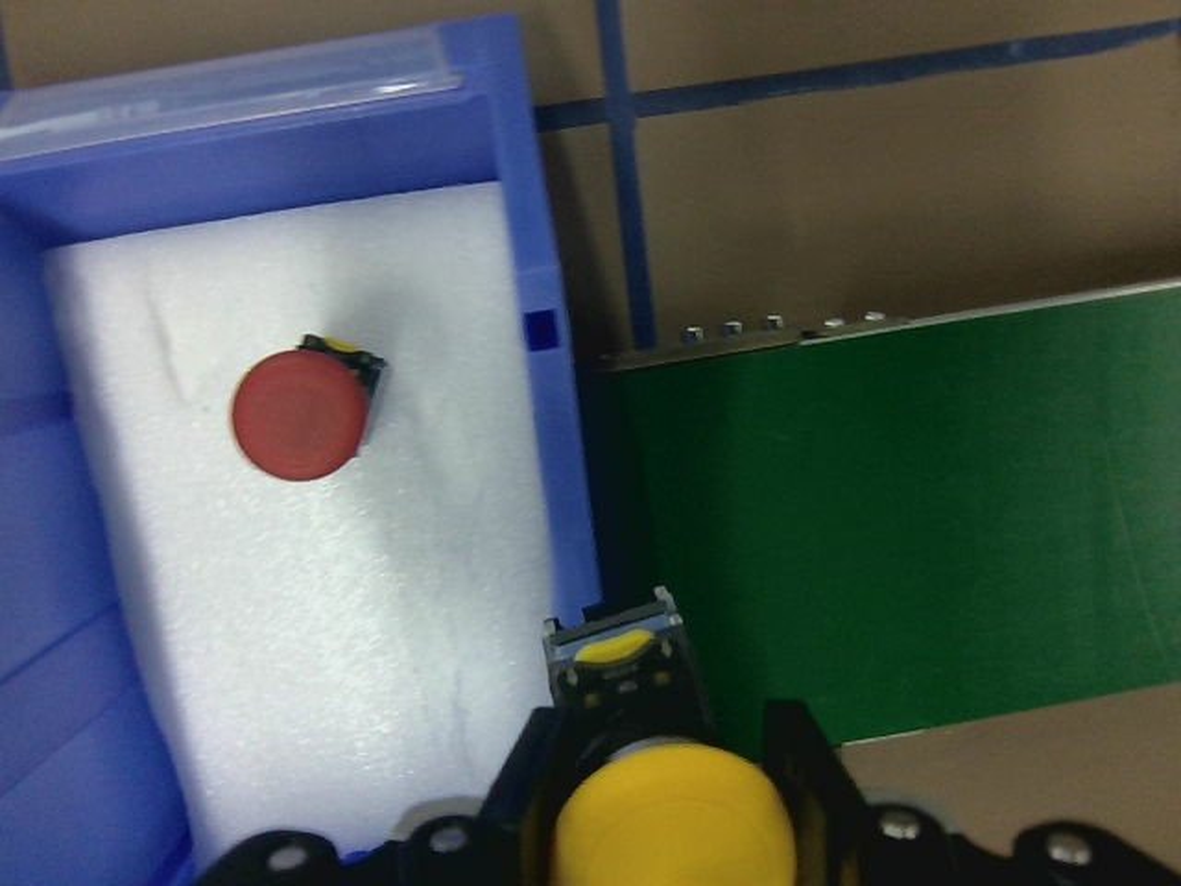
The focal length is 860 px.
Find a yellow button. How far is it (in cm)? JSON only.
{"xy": [674, 833], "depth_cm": 12.9}
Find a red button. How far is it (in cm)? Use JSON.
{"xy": [299, 416], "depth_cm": 24.8}
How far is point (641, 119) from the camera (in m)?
0.347
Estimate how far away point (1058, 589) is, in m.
0.310
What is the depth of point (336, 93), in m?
0.280
